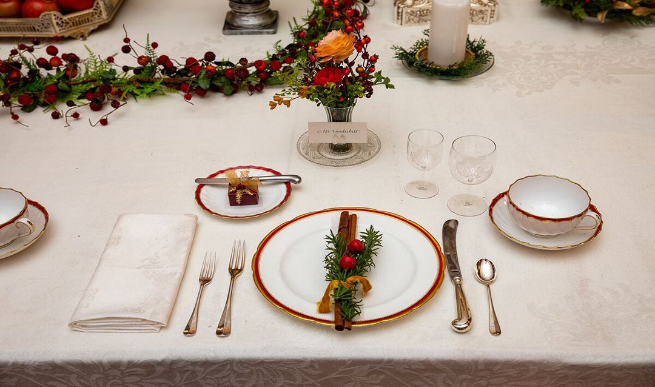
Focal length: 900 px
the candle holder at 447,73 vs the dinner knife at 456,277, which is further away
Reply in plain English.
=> The candle holder is the farther one.
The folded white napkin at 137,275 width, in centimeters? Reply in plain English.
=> Just about 12 centimeters.
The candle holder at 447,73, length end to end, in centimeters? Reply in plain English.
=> 20 centimeters, roughly.
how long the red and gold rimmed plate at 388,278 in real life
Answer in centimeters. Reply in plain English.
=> around 26 centimeters
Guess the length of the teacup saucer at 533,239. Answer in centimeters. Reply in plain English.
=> I'd put the teacup saucer at 533,239 at 15 centimeters.
